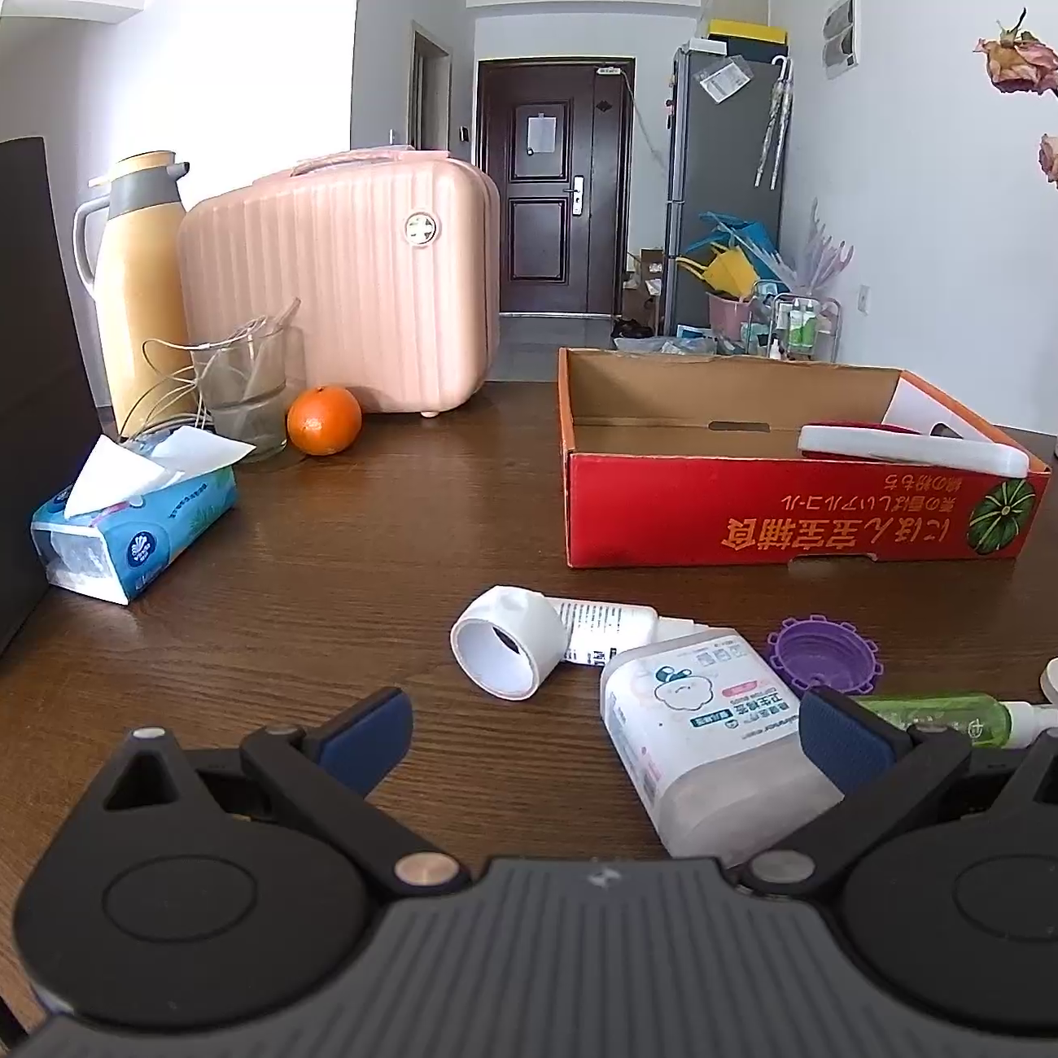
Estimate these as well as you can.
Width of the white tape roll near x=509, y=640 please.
1.7 inches
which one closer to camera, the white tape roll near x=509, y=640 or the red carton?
The white tape roll
